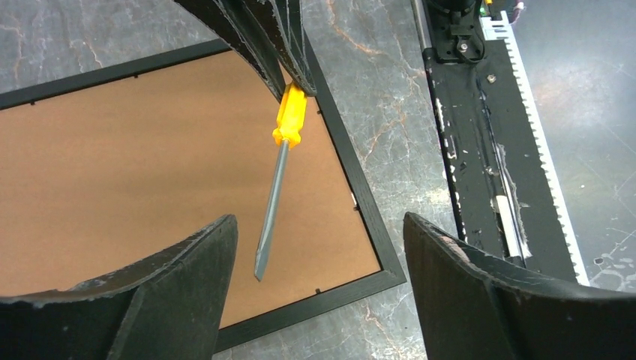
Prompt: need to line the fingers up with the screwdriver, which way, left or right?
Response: left

